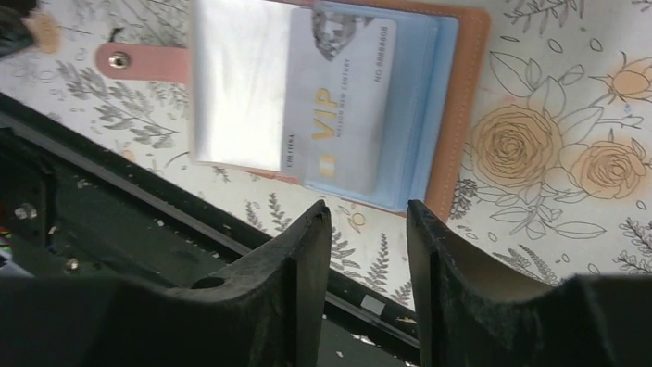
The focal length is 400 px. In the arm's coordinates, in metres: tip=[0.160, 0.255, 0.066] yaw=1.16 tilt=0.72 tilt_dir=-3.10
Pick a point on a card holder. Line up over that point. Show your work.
Card holder: at (431, 179)
Going straight down, the gripper lands at: (407, 174)
Error right in the image: about 0.012 m
Error up in the image: about -0.002 m
Image right, in the arm's axes = (cos(yaw), sin(yaw)) = (cos(1.16), sin(1.16)) = (0.399, 0.917)
Image up, in the arm's axes = (-sin(yaw), cos(yaw)) = (-0.917, 0.399)
Move = error right * image right + error up * image up = 0.012 * (0.399, 0.917) + (-0.002) * (-0.917, 0.399) = (0.007, 0.010) m
New position = tip + move = (0.160, 0.255) + (0.007, 0.010) = (0.167, 0.265) m
Length of the move = sqrt(0.007^2 + 0.010^2) = 0.012 m
Lined up before the move (within 0.02 m)? 0.012 < 0.02, so yes
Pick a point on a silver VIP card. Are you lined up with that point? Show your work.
Silver VIP card: at (341, 54)
Going straight down, the gripper lands at: (407, 174)
Error right in the image: about -0.034 m
Error up in the image: about 0.057 m
Image right, in the arm's axes = (cos(yaw), sin(yaw)) = (cos(1.16), sin(1.16)) = (0.399, 0.917)
Image up, in the arm's axes = (-sin(yaw), cos(yaw)) = (-0.917, 0.399)
Move = error right * image right + error up * image up = -0.034 * (0.399, 0.917) + 0.057 * (-0.917, 0.399) = (-0.066, -0.008) m
New position = tip + move = (0.160, 0.255) + (-0.066, -0.008) = (0.094, 0.247) m
Length of the move = sqrt((-0.066)^2 + (-0.008)^2) = 0.066 m
Lined up (within 0.02 m)? 0.066 >= 0.02, so no
